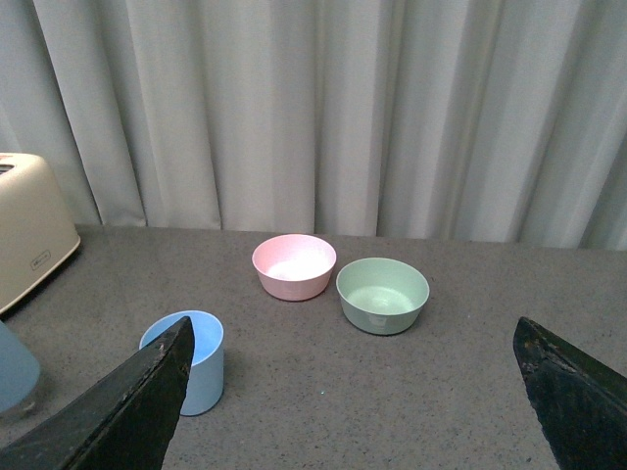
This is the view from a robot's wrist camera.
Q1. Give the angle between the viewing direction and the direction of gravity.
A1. 60 deg

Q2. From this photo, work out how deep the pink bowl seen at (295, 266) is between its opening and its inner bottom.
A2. 2 in

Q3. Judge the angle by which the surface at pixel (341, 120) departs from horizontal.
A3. 88 deg

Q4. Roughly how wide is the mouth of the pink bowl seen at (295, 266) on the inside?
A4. 4 in

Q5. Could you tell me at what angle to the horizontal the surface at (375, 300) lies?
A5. 6 deg

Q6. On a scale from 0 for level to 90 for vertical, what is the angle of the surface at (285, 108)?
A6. 88 deg

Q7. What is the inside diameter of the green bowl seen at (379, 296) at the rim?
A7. 4 in

